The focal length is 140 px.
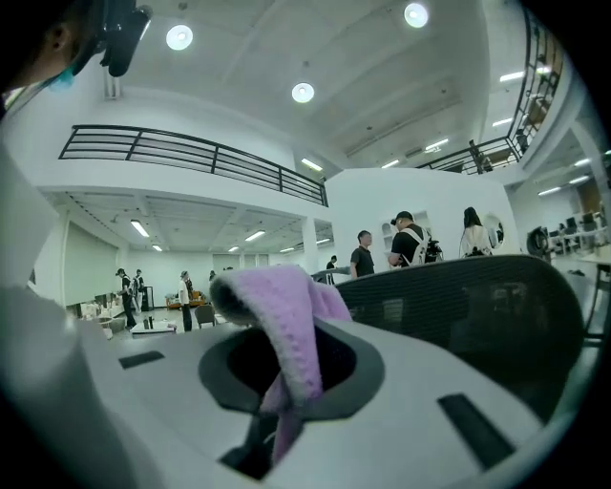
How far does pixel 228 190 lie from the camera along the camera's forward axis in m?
2.155

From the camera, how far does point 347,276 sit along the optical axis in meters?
2.257

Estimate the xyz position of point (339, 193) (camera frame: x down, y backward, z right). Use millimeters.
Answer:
(-1298, -3575, 1060)

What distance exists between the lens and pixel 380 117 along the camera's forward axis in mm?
3719

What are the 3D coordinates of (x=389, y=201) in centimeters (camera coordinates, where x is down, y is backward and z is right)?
(-82.3, -254.7, 182.2)

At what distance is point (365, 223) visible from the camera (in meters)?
2.964

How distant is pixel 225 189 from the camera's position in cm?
212.5

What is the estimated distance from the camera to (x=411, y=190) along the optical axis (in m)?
2.232

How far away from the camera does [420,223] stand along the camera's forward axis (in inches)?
82.00

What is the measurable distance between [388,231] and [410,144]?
5.394m

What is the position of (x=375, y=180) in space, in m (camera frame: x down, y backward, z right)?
(-1.392, -2.813, 1.694)

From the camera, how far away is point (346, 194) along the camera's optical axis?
11.181ft

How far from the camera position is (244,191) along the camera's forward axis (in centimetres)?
234.1

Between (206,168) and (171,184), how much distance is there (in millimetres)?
743
